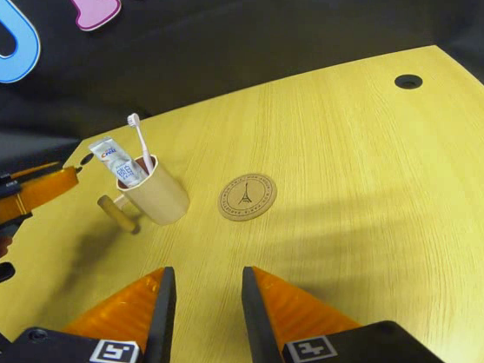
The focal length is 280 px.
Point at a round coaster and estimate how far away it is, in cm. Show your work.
Location: (248, 195)
Opposite edges: (219, 206), (275, 187)
Size in pixels = √((275 - 219)² + (206 - 187)²) = 59 px
Physical size ≈ 8.7 cm
Distance = focal length × physical size / size in pixels = 280 × 8.7 / 59 = 41.3 cm
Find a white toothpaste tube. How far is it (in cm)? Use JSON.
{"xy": [106, 149], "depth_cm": 38.1}
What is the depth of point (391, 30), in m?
0.438
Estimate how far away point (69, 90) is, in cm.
69.4
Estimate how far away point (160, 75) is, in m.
0.640
